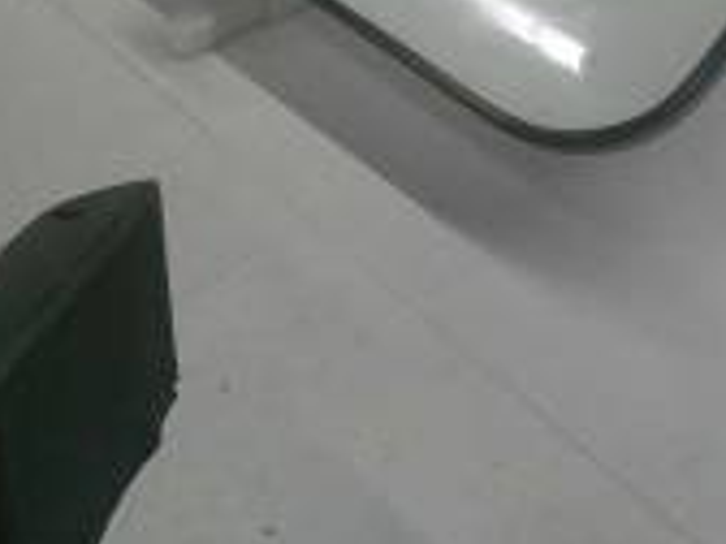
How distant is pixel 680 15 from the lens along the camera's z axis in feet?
0.571

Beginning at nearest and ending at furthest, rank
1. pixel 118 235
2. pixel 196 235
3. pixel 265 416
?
pixel 118 235, pixel 265 416, pixel 196 235

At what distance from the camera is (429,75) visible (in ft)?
0.641

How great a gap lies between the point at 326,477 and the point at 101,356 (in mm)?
92

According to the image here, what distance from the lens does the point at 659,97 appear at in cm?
17.5

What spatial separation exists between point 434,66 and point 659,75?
4.7 centimetres

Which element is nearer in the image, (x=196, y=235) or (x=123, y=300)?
(x=123, y=300)

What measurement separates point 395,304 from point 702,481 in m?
0.068

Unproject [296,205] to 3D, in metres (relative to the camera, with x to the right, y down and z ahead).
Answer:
(-0.014, -0.015, 0.209)

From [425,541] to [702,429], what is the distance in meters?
0.059

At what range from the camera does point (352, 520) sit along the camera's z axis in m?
0.166

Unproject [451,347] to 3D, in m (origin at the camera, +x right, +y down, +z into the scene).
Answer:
(0.018, 0.015, 0.189)

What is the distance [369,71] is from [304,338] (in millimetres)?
82

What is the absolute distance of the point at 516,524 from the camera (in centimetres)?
16.7

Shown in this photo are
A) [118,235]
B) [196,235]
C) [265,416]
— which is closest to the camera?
[118,235]

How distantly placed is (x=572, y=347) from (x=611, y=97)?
51 millimetres

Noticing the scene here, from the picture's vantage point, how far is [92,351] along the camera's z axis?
3.25 inches

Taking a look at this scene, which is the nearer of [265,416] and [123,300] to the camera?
[123,300]

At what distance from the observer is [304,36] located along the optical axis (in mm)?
244

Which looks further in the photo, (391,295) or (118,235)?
(391,295)

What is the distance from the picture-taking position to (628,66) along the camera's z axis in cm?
17.7

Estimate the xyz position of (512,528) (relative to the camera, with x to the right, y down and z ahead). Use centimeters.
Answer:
(2.6, 4.5, 16.7)

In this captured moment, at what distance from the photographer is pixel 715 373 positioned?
0.620 feet
